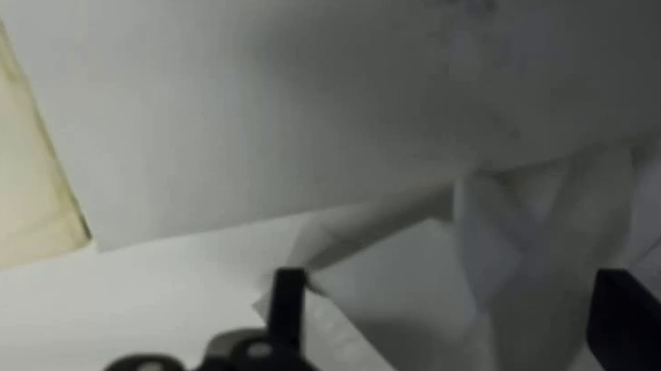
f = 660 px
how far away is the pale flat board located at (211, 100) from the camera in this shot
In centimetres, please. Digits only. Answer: 13.6
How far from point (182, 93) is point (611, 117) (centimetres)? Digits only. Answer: 8.6
